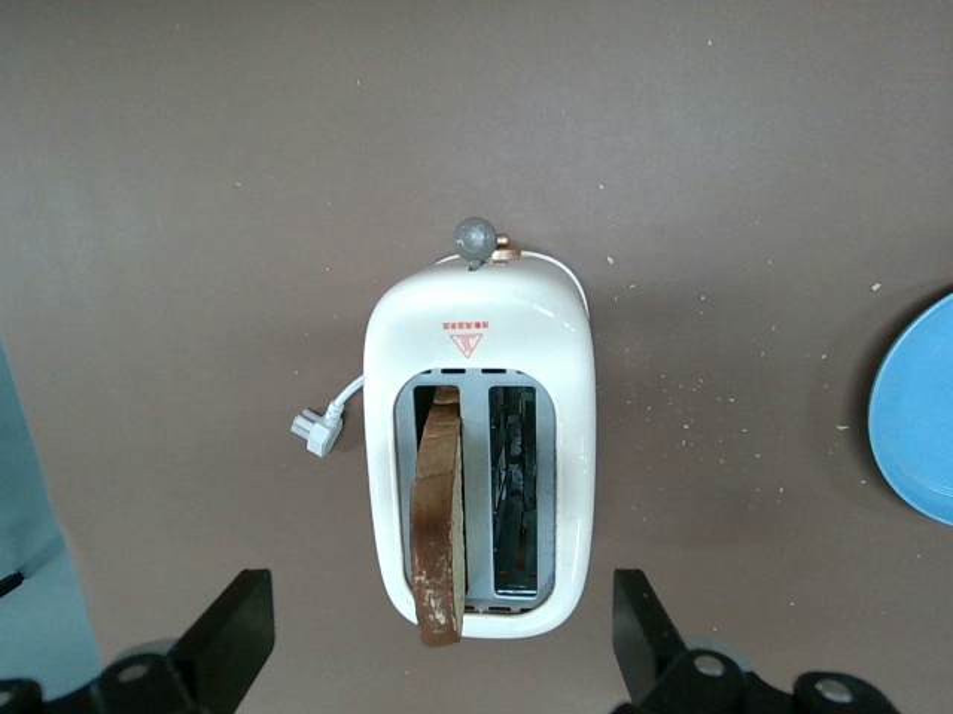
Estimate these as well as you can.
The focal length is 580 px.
Query: How far do the fingertips need to slide left or right to match up with the plate at (912, 397)?
Result: 13.2 inches right.
Query: I'm the arm. In my wrist camera, how far is the plate at (912, 397) above or below where I'm pointing?
Result: 0.5 inches up.
Query: How much farther forward along the gripper's pointing direction is the plate at (912, 397) than the fingertips?
Result: Around 10.6 inches.
